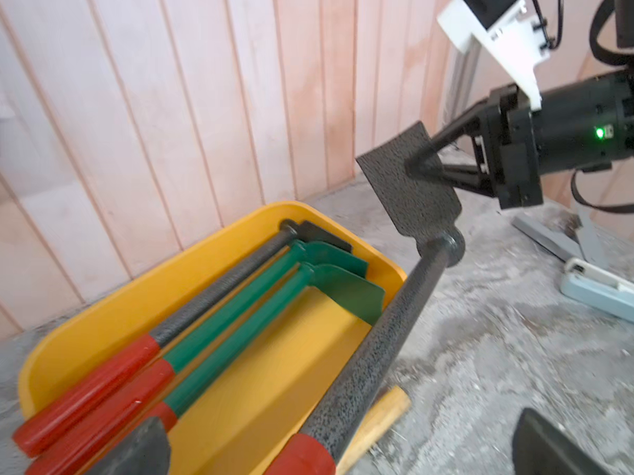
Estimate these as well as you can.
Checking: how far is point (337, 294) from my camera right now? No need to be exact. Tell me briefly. Maybe 45 cm.
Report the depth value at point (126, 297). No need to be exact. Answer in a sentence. Point (126, 297) sits about 40 cm away.
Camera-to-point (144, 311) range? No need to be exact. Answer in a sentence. The depth is 42 cm.
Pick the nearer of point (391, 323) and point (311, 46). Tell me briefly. Should be point (391, 323).
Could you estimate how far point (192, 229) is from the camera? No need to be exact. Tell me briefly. Maybe 55 cm.
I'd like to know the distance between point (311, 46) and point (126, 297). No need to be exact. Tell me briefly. About 39 cm, straight-line.
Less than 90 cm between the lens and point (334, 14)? yes
